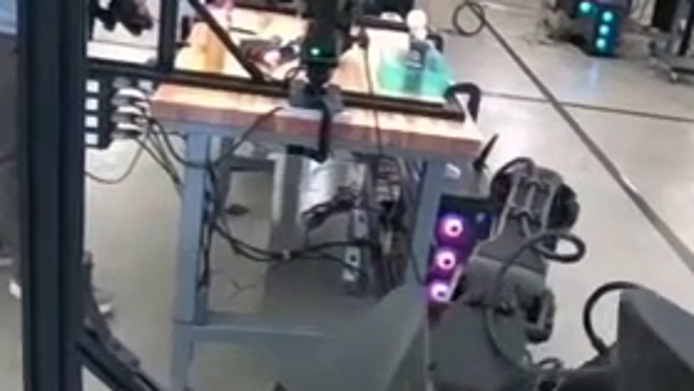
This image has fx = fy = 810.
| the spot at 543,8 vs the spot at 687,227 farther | The spot at 543,8 |
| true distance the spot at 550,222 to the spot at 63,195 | 0.4 m |
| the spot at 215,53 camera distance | 2.2 m |
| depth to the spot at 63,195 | 0.6 m |
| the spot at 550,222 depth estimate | 0.8 m |
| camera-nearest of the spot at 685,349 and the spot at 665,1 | The spot at 685,349 |
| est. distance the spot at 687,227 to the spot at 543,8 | 3.1 m |
